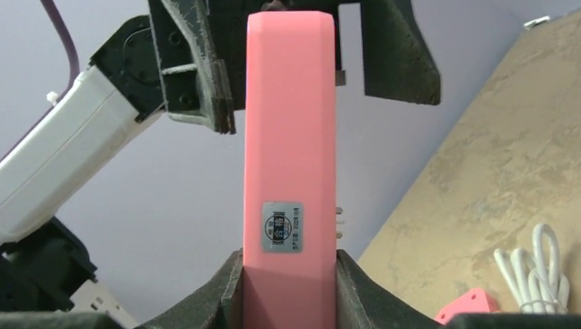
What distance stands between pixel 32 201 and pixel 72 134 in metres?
0.071

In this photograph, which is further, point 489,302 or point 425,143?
point 425,143

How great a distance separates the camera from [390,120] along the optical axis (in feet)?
2.373

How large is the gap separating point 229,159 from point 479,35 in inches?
20.34

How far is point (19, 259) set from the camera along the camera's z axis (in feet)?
1.152

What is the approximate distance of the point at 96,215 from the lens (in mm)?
678

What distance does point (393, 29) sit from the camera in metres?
0.186

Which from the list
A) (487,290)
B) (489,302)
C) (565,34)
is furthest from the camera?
(565,34)

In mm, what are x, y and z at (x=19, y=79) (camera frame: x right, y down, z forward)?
(-445, -139, 657)

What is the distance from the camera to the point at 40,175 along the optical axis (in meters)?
0.322

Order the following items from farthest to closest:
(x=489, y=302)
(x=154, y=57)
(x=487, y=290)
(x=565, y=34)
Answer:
1. (x=565, y=34)
2. (x=487, y=290)
3. (x=489, y=302)
4. (x=154, y=57)

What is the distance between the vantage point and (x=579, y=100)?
0.455m

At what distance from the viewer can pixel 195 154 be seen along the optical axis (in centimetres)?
69.2

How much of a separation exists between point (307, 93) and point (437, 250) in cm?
44.7

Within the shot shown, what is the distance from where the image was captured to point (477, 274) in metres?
0.417

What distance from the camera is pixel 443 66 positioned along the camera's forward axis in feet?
2.408

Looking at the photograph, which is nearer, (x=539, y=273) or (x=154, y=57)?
(x=154, y=57)

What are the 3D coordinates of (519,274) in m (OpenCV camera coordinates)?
(0.193, 0.092, 0.321)

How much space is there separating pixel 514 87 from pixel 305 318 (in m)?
0.628

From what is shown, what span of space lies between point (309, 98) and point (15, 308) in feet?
1.155

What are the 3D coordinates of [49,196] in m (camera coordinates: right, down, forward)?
(-0.201, 0.027, 0.329)

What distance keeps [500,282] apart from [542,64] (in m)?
0.367
